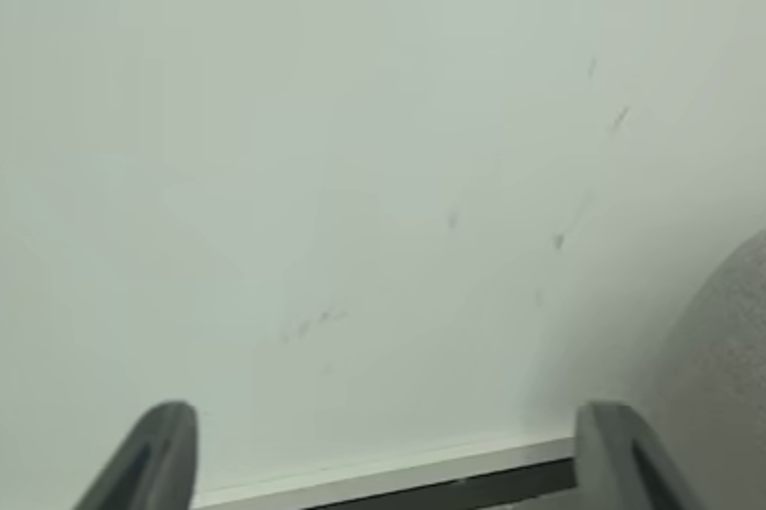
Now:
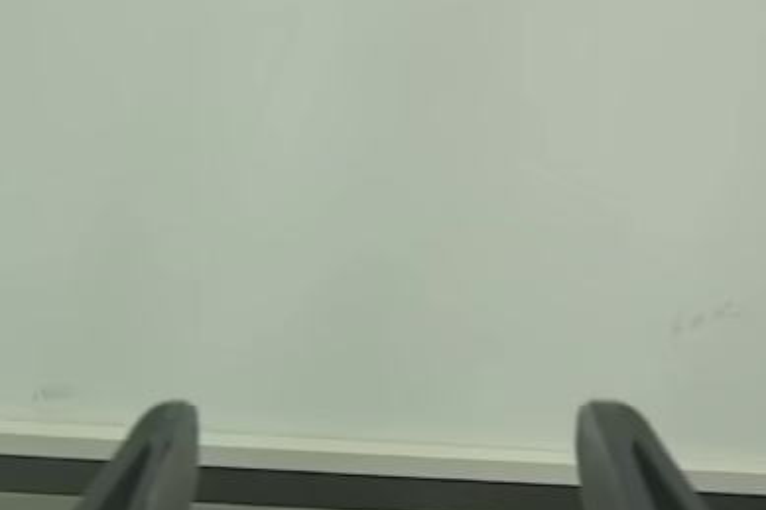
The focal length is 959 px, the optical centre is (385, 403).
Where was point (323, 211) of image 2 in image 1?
out of view
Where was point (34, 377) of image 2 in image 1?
out of view
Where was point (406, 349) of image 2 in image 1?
out of view
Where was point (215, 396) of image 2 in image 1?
out of view
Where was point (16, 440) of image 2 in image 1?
out of view
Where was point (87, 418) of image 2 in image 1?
out of view
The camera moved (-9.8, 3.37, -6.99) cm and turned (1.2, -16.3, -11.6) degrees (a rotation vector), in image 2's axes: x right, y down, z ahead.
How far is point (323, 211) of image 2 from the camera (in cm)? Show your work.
In image 1: out of view, so can't triangulate
Depth by eye: about 68.6 cm
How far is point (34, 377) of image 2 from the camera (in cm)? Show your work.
In image 1: out of view, so can't triangulate
Depth by eye: about 75.7 cm
